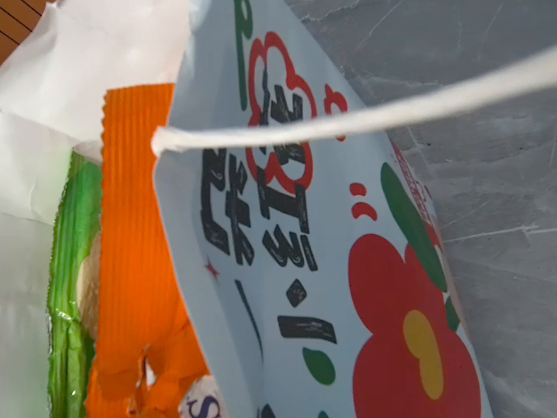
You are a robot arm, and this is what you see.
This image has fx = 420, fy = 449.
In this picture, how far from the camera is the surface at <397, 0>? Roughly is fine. Roughly 40 centimeters.
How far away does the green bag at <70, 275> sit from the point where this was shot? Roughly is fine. Roughly 17 centimeters.
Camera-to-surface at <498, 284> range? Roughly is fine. Roughly 30 centimeters.
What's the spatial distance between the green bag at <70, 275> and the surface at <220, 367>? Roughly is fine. Roughly 13 centimeters.
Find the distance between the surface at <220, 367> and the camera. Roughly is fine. Roughly 8 centimeters.
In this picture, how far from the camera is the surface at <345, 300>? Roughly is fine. Roughly 13 centimeters.
